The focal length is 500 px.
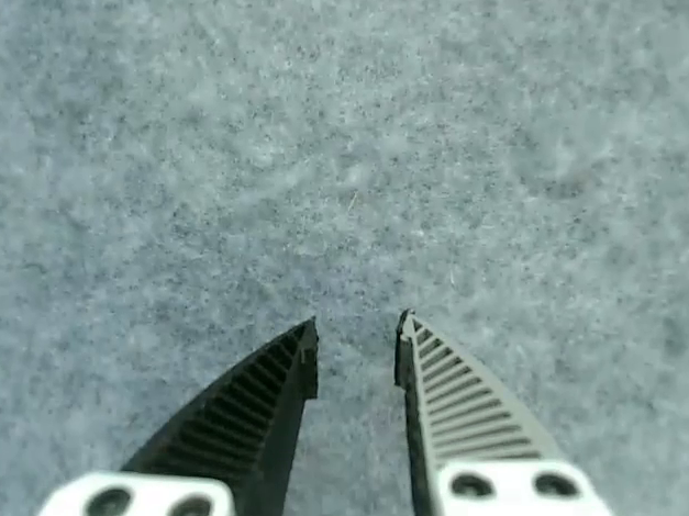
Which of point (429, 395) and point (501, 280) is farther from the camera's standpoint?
point (501, 280)

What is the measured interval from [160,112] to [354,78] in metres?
0.054

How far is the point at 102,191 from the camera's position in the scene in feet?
0.445

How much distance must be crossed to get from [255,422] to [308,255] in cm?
5.0

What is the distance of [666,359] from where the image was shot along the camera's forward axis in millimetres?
129

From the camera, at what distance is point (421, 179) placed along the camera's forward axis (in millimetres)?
133

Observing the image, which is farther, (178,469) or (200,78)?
(200,78)

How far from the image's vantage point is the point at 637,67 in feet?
0.434

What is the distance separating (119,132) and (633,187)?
0.454ft

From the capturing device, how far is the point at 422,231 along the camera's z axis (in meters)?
0.132

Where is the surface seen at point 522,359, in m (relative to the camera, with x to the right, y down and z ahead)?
(0.046, 0.026, 0.130)

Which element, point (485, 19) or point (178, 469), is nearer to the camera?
point (178, 469)

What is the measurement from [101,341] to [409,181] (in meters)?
0.093

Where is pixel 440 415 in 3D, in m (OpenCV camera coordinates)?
(0.018, 0.029, 0.091)

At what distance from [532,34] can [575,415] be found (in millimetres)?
101

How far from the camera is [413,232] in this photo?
0.434 feet

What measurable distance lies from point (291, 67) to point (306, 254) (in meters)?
0.051

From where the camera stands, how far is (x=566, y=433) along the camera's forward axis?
129 millimetres

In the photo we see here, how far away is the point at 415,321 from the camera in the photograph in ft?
0.411

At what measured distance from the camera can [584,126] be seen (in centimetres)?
13.2

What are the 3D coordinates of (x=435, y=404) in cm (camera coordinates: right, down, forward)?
(1.7, 2.8, 9.4)
